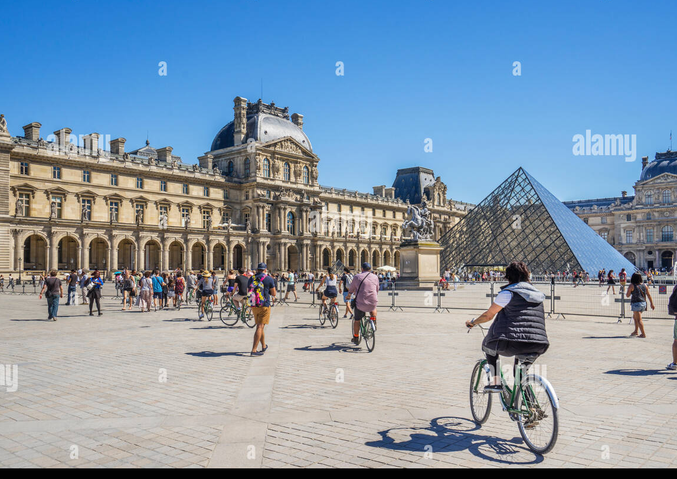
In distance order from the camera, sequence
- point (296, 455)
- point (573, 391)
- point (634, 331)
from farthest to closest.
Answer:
point (634, 331)
point (573, 391)
point (296, 455)

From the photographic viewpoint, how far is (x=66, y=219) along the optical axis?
151 ft

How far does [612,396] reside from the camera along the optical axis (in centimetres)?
653

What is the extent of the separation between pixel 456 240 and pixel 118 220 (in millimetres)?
32395

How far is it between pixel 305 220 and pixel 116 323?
4924 cm

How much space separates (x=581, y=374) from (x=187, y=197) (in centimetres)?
5172

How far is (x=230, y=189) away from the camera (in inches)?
2372

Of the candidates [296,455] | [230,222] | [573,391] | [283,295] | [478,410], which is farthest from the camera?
[230,222]

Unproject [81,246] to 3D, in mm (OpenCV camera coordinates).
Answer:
(-21896, 584, 46267)

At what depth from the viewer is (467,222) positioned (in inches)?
2186

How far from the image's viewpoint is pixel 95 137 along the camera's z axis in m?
51.9

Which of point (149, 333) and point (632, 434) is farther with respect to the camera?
point (149, 333)

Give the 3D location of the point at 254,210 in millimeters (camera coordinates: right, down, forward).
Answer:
(-9346, -3160, 60203)

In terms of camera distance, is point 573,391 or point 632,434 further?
point 573,391

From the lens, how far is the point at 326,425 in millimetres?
5364

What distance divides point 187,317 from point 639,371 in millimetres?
13474

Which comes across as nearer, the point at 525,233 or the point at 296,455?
the point at 296,455

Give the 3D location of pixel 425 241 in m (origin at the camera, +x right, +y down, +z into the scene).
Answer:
(5.57, 0.14, 34.86)

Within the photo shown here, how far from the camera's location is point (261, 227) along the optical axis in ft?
196

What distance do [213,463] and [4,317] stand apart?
635 inches

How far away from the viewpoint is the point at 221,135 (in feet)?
217

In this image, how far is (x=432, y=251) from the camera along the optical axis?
34845 millimetres

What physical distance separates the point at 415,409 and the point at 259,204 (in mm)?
54975
